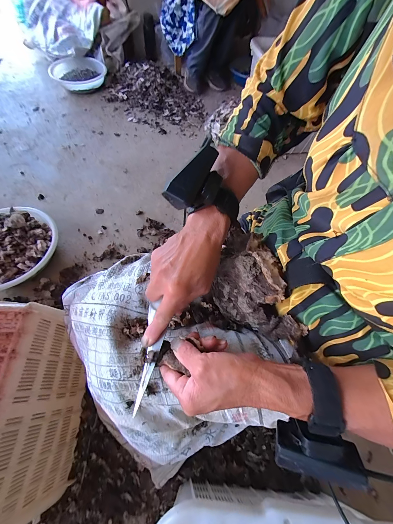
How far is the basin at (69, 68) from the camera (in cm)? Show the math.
Endpoints: (47, 72), (106, 75)
True span ≈ 36.5 cm
Span in pixels = √((106 − 47)² + (75 − 72)²) = 59 px
Focal length ≈ 220 px
Depth = focal length × true span / span in pixels = 220 × 36.5 / 59 = 136.1 cm
